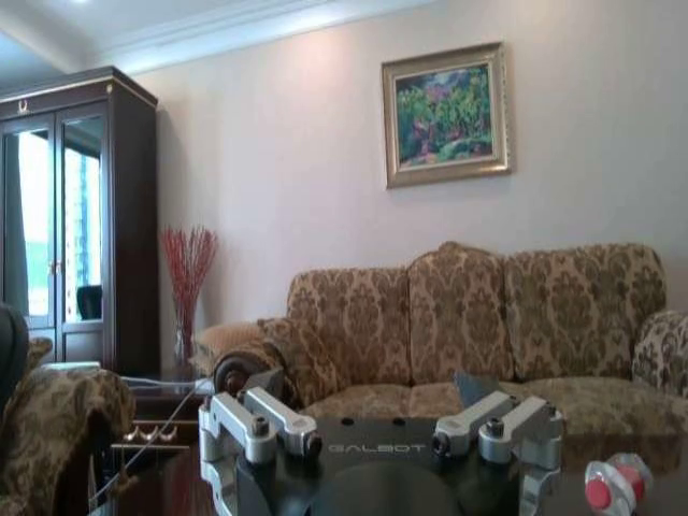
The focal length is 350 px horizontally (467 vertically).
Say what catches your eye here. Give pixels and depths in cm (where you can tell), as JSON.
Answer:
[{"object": "framed painting", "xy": [445, 113], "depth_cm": 227.3}, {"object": "glass-door cabinet", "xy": [76, 215]}]

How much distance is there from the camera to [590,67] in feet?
6.918

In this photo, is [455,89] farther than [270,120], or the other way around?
[270,120]

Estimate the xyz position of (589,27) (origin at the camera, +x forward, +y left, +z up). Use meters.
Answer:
(2.121, -1.486, 1.073)

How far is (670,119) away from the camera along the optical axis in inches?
78.67

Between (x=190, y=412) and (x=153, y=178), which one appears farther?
(x=153, y=178)

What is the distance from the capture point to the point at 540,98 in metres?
2.167

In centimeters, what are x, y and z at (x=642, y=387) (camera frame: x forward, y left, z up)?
(139.7, -119.6, -38.5)

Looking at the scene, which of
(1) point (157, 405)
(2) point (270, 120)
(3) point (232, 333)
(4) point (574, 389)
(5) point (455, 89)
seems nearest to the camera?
(4) point (574, 389)

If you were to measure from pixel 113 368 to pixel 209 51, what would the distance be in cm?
184.4

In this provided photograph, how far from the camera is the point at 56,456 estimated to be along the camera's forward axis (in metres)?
1.007

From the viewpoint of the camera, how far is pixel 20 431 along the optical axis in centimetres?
103.8

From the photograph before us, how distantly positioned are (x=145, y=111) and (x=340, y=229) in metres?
1.620

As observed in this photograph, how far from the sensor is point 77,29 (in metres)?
2.668

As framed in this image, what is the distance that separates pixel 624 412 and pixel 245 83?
102.88 inches

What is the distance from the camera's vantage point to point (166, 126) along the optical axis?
272.7 cm

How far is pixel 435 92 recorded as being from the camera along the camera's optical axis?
2287mm

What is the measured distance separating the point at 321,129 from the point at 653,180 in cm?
202.7
